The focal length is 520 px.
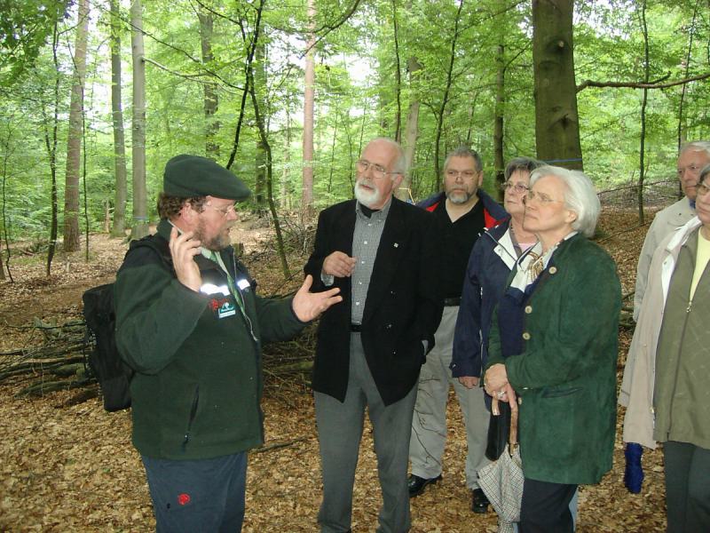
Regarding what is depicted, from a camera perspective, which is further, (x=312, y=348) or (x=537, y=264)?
(x=312, y=348)

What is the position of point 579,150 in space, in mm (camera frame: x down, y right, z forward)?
(-1123, 2173, 5023)

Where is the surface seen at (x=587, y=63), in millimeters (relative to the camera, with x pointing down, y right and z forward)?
(-3863, 4438, 9867)

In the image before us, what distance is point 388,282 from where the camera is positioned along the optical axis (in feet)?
9.73

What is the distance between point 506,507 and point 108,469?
3.32 m

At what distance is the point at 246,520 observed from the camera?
3.65 m

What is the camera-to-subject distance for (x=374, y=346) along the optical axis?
2912mm

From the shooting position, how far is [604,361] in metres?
2.27

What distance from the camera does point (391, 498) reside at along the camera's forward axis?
304 cm

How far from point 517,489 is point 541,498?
138mm

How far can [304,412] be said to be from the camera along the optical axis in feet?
16.9

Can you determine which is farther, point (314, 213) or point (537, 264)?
point (314, 213)

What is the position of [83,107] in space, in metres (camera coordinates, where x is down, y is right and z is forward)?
(-4.07, -6.96, 13.30)

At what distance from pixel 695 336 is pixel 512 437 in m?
0.95

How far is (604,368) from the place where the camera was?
2279 mm

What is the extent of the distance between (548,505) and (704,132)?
47.0ft

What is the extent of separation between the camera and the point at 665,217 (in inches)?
150

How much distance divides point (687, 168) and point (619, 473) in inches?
89.7

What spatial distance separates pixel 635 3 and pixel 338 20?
19.7 feet

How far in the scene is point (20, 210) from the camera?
1407 cm

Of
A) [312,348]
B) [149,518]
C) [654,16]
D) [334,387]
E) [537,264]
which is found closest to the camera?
[537,264]

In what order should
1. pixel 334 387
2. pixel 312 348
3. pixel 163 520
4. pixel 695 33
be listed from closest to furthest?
pixel 163 520 < pixel 334 387 < pixel 312 348 < pixel 695 33

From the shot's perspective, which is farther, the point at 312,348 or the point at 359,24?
the point at 359,24
